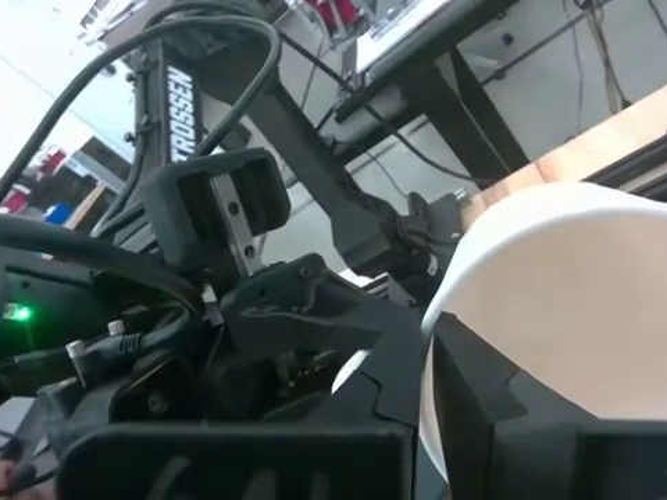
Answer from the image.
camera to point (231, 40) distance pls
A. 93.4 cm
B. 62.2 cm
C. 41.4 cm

C

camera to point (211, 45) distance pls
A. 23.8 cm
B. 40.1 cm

B

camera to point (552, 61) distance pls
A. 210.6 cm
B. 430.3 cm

A

